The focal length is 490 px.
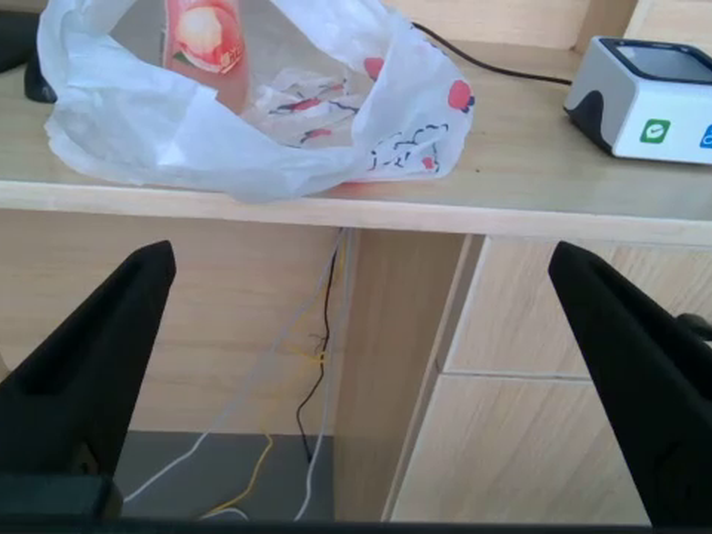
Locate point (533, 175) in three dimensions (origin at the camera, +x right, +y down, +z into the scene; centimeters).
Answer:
(12.5, -6.5, 35.2)

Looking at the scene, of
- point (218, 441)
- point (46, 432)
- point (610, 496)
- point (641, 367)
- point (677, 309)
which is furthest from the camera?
point (218, 441)

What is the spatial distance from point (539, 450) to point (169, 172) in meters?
0.438

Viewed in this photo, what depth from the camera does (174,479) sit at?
3.458 feet

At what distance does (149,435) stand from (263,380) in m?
0.332

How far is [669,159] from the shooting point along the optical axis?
390 mm

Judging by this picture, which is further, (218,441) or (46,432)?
(218,441)

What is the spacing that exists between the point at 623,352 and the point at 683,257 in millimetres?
293

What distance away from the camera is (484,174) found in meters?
0.346

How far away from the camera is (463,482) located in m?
0.506

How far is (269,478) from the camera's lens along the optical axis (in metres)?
1.081

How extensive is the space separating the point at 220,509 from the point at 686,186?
104.6cm

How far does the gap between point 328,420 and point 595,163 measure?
2.963 ft

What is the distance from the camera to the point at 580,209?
0.316 m

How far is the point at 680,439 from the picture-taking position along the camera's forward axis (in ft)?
0.276

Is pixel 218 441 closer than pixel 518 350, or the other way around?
pixel 518 350

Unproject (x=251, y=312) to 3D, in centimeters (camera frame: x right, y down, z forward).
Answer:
(-21.2, 9.0, 94.2)

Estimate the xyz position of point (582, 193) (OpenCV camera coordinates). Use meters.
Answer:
(0.152, -0.050, 0.337)

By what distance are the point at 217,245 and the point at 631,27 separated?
0.692 meters

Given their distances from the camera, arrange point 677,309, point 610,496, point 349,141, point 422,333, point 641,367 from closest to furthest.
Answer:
point 641,367
point 349,141
point 677,309
point 422,333
point 610,496

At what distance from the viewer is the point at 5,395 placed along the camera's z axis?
0.073m

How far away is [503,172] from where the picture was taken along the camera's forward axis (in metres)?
0.352
